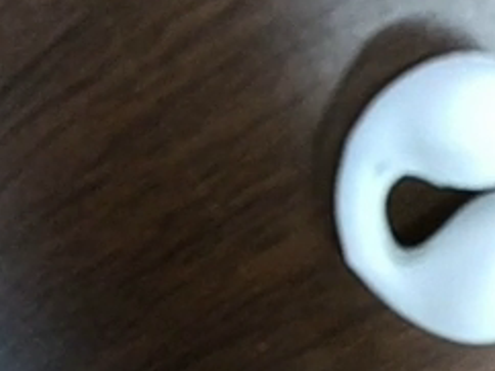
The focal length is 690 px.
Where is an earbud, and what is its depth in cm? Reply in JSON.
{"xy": [461, 124], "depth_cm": 5.8}
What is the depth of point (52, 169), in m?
0.061
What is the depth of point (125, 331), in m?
0.071
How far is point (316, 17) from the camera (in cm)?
6.0
